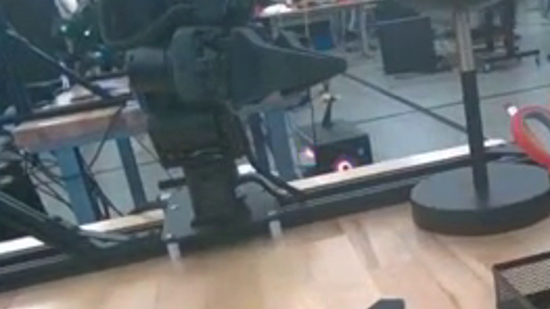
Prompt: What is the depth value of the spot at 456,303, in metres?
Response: 0.49 meters

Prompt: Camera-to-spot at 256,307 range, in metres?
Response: 0.56 meters

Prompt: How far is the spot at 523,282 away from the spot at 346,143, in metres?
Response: 1.88 meters

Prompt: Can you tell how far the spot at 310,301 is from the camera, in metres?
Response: 0.55 meters

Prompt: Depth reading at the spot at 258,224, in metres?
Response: 0.74 meters

